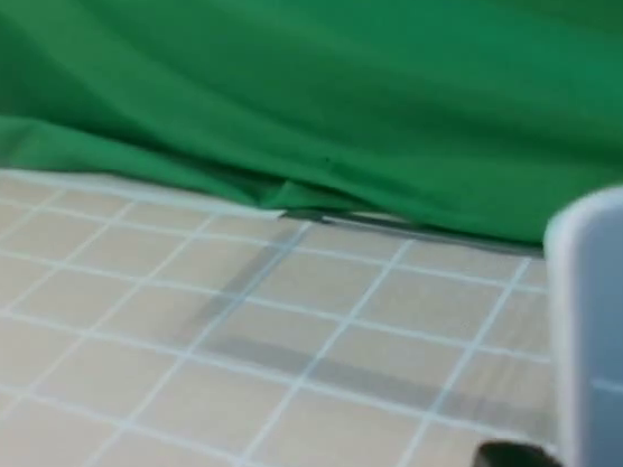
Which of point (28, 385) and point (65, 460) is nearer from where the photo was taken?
point (65, 460)

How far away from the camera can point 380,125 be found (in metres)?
0.43

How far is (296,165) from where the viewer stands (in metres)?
0.46

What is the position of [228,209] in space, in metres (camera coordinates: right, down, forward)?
(-0.039, -0.011, 0.468)

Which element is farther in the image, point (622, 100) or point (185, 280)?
point (185, 280)

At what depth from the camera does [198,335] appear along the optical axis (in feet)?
1.26

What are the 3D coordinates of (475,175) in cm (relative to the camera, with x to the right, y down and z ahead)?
(6.6, -2.3, 41.6)

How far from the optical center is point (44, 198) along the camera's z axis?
0.50 m

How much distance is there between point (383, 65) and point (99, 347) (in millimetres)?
161

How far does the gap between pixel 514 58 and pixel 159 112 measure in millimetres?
182

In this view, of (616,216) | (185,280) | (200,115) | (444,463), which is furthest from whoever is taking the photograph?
(200,115)

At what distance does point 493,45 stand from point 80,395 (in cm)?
20.2

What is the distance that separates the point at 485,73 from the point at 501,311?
0.303 feet

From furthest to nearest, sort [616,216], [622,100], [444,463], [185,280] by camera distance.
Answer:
1. [185,280]
2. [622,100]
3. [444,463]
4. [616,216]

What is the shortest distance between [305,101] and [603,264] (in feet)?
1.15

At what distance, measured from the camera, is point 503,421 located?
1.067 ft

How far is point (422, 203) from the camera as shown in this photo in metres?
0.43

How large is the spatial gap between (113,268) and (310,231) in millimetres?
87

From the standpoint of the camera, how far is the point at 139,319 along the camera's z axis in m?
0.40

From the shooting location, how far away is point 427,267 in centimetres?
40.4

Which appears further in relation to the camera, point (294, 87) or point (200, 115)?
point (200, 115)

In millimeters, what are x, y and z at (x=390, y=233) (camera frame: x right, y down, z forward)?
(33, 0, 430)

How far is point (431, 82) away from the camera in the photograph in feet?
1.34
